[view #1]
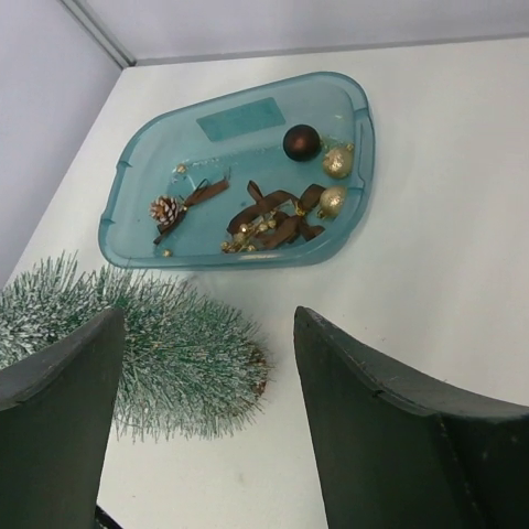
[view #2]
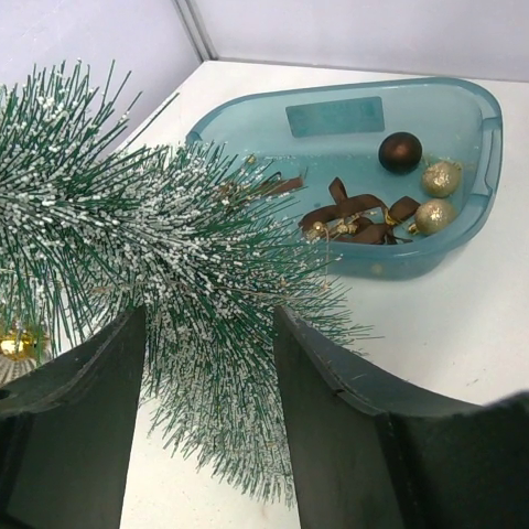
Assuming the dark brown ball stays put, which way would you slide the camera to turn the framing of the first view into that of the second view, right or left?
Left
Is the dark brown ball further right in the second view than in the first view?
Yes
